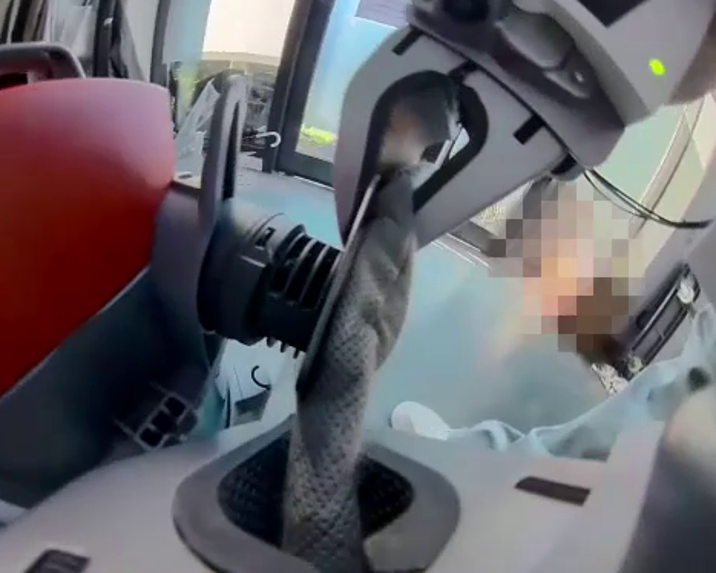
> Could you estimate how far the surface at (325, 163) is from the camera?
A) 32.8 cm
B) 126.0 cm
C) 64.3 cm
B)
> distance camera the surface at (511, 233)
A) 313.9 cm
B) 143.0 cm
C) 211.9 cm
B)
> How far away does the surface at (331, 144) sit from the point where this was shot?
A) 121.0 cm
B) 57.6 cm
A)
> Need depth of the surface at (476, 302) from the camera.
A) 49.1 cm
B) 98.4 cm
B)
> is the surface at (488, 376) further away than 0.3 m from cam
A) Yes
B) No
A)
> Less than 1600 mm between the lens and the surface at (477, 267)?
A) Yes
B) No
A)
